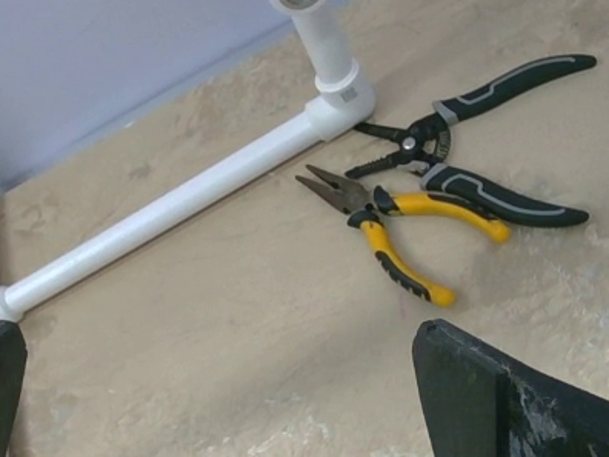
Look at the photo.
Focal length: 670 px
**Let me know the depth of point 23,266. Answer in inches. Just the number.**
23.4

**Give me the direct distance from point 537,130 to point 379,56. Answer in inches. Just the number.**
5.9

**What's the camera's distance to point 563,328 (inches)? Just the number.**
15.4

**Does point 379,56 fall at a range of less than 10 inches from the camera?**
no

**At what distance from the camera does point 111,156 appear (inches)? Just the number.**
24.6

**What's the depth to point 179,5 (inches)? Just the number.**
23.8

